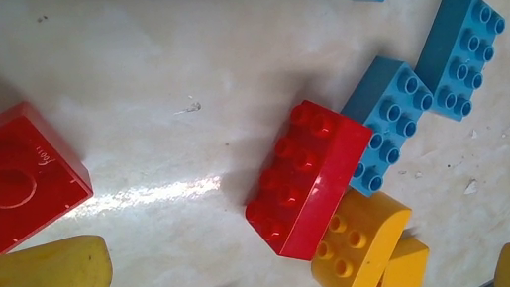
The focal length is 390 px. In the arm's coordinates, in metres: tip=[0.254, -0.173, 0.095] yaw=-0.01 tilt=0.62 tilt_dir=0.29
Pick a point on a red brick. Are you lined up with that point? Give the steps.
Red brick: pixel (307, 178)
Going straight down, the gripper lands at: (190, 153)
Error right in the picture ≈ 0.039 m
Error up in the picture ≈ -0.011 m
Picture right, in the arm's axes = (cos(yaw), sin(yaw)) = (cos(-0.01), sin(-0.01)) = (1.000, -0.010)
Picture up, in the arm's axes = (-sin(yaw), cos(yaw)) = (0.010, 1.000)
Move = error right * picture right + error up * picture up = 0.039 * (1.000, -0.010) + (-0.011) * (0.010, 1.000) = (0.039, -0.011) m
New position = tip + move = (0.254, -0.173) + (0.039, -0.011) = (0.293, -0.184) m
Distance to move = sqrt(0.039^2 + (-0.011)^2) = 0.041 m
Lined up (within 0.02 m)? 0.041 >= 0.02, so no
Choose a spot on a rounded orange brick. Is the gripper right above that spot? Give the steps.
Rounded orange brick: pixel (358, 250)
Going straight down, the gripper lands at: (190, 153)
Error right in the picture ≈ 0.072 m
Error up in the picture ≈ -0.058 m
Picture right, in the arm's axes = (cos(yaw), sin(yaw)) = (cos(-0.01), sin(-0.01)) = (1.000, -0.010)
Picture up, in the arm's axes = (-sin(yaw), cos(yaw)) = (0.010, 1.000)
Move = error right * picture right + error up * picture up = 0.072 * (1.000, -0.010) + (-0.058) * (0.010, 1.000) = (0.071, -0.059) m
New position = tip + move = (0.254, -0.173) + (0.071, -0.059) = (0.325, -0.232) m
Distance to move = sqrt(0.071^2 + (-0.059)^2) = 0.092 m
Lined up (within 0.02 m)? 0.092 >= 0.02, so no
